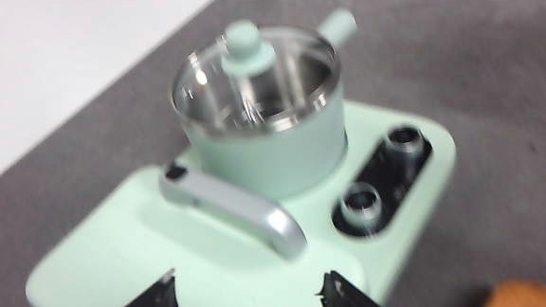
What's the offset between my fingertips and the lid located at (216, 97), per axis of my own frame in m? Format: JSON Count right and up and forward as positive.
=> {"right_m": -0.035, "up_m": 0.001, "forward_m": 0.332}
